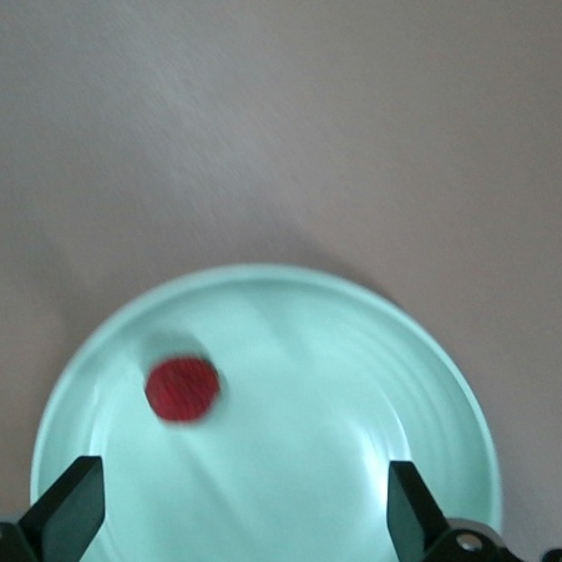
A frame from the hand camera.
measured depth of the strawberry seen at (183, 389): 19.9 centimetres
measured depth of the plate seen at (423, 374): 21.0 centimetres
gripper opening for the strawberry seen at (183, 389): 3.0 centimetres
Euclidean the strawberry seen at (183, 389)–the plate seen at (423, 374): 10.3 centimetres
